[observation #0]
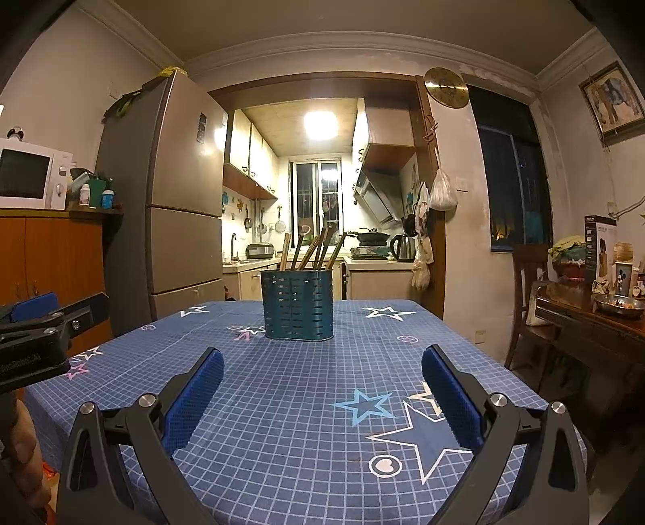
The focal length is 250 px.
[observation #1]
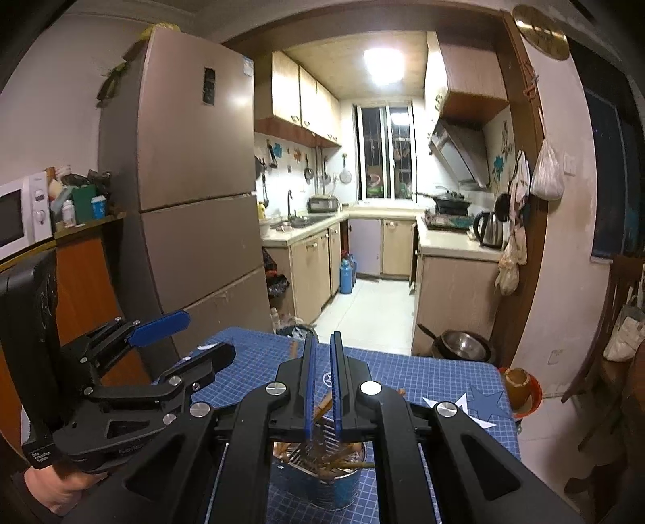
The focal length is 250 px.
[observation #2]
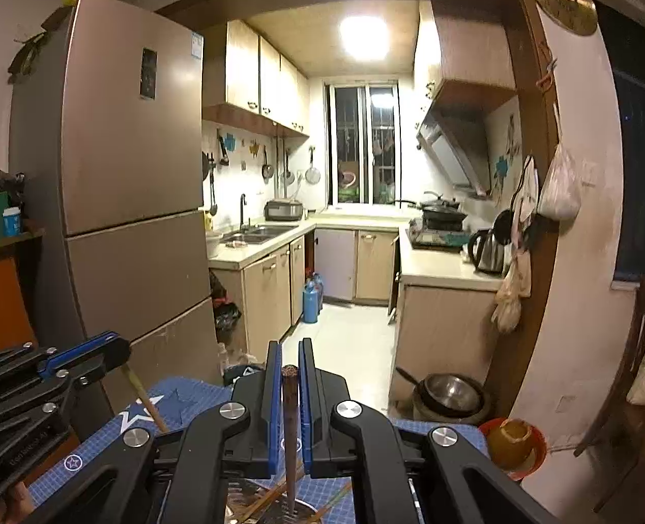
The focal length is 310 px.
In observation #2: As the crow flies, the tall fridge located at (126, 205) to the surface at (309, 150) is 2.68 m.
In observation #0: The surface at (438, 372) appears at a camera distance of 0.09 m.
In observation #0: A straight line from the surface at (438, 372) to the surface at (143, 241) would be 1.06 m long.
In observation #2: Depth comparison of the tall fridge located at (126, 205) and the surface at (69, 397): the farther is the tall fridge located at (126, 205).
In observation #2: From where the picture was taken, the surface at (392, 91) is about 2.93 m away.
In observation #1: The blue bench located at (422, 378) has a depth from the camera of 0.47 m.
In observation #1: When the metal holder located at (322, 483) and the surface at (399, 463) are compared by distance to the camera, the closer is the surface at (399, 463).
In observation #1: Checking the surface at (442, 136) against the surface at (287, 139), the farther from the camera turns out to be the surface at (287, 139).
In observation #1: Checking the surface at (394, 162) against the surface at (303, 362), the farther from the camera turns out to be the surface at (394, 162).
